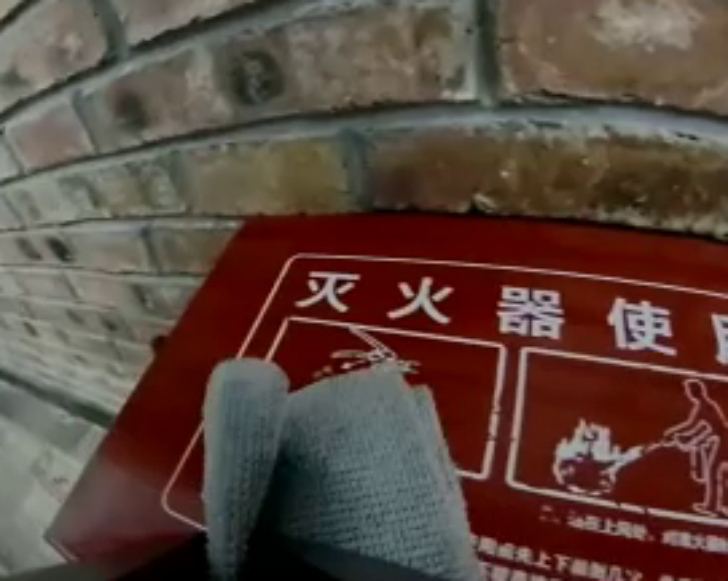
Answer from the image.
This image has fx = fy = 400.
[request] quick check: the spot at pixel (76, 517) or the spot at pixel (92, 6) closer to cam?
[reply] The spot at pixel (76, 517) is closer.
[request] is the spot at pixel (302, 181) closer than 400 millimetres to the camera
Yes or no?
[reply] Yes.
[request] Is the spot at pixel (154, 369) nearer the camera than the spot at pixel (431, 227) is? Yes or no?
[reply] Yes.
